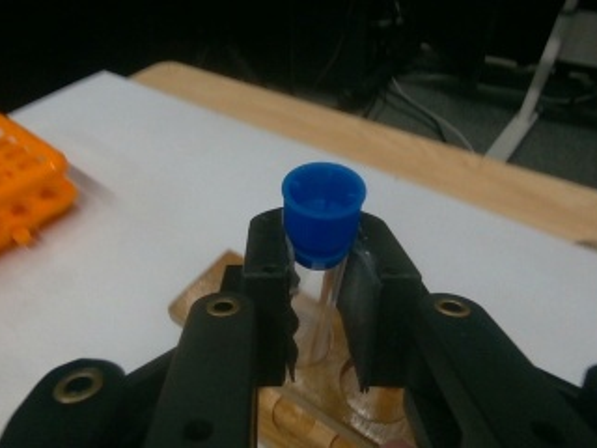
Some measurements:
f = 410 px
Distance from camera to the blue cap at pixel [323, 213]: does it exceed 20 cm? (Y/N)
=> N
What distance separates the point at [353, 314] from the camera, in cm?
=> 8.3 cm
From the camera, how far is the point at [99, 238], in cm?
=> 29.0 cm
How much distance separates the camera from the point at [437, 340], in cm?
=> 6.2 cm
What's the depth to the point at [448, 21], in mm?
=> 1653 mm
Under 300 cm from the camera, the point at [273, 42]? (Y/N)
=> Y
